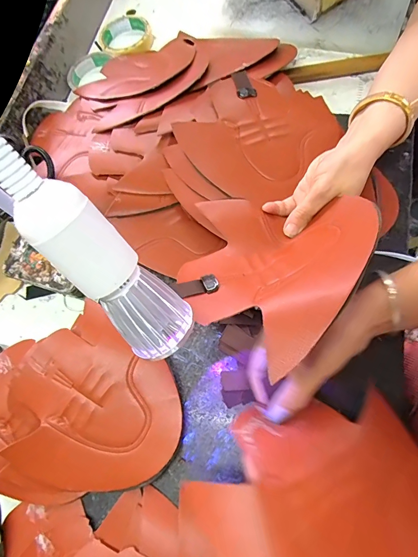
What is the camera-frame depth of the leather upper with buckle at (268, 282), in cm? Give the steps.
Opposite edges: (176, 278), (359, 278)
Physical size across the view ~ 16.3 cm
Size in pixels = 359 - 176 = 183 px
Focal length ~ 340 px
Depth = focal length * physical size / size in pixels = 340 * 16.3 / 183 = 30.3 cm
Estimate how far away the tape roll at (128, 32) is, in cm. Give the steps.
Opposite edges: (98, 36), (153, 36)
Physical size across the view ~ 9.4 cm
Size in pixels = 153 - 98 = 55 px
Depth = focal length * physical size / size in pixels = 340 * 9.4 / 55 = 58.1 cm
